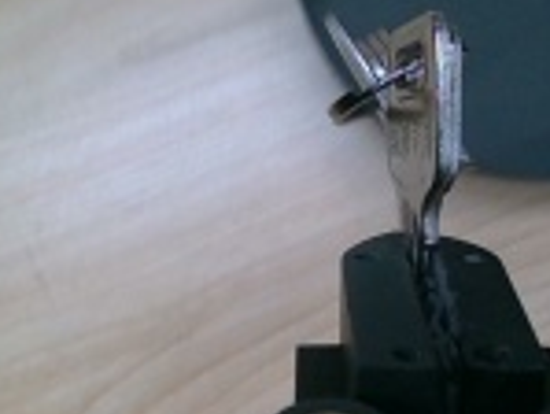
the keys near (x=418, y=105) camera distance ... 11.5 cm
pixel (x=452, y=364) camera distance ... 8.7 cm
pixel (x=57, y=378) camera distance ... 27.8 cm
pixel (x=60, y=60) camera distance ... 28.1 cm
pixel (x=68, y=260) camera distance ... 27.9 cm
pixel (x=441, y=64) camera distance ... 10.6 cm
